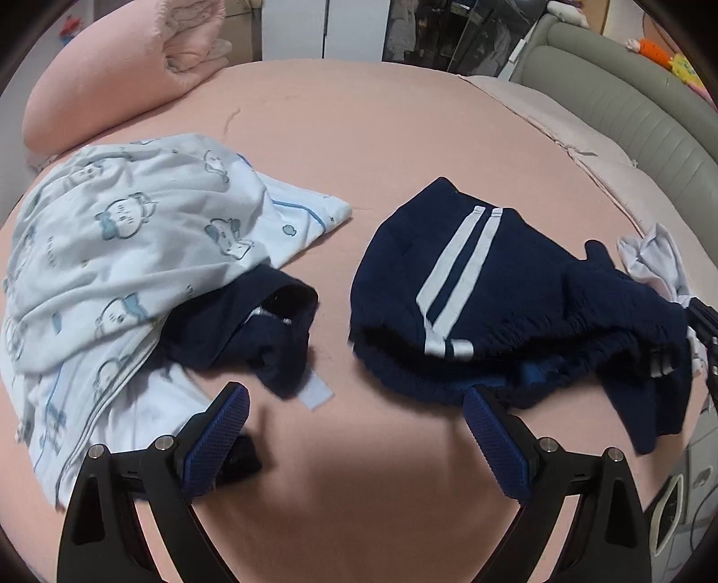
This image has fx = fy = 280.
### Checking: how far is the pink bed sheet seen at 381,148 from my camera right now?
30.9 centimetres

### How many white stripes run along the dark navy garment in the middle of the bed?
There are two white stripes on it.

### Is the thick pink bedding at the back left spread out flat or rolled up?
The thick pink bedding is rolled up.

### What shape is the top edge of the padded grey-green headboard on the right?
The top edge of the headboard is curved.

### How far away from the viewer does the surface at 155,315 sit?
10.7 centimetres

